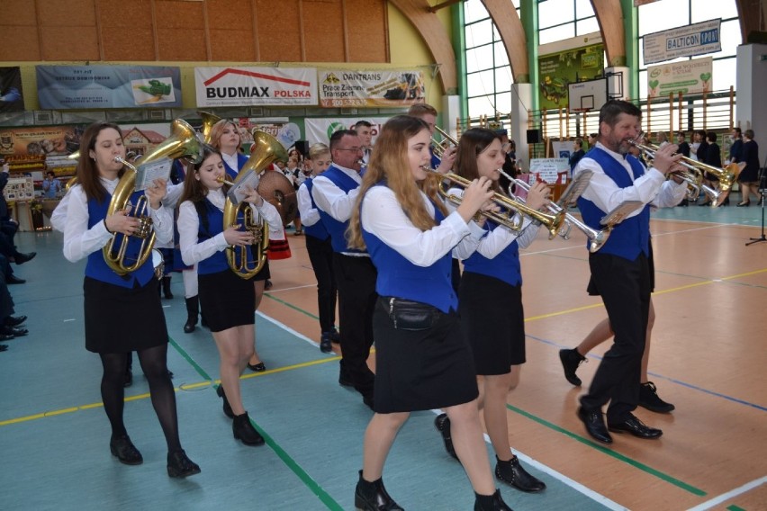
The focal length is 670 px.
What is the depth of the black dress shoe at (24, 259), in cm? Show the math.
Edge pixels: (14, 257), (36, 255)
Real size parallel to the image plane ≈ 35.4 cm
Size in pixels = √((36 − 14)² + (257 − 255)²) = 22 px
Depth = focal length × real size ÷ size in pixels = 670 × 35.4 ÷ 22 = 1078.1 cm
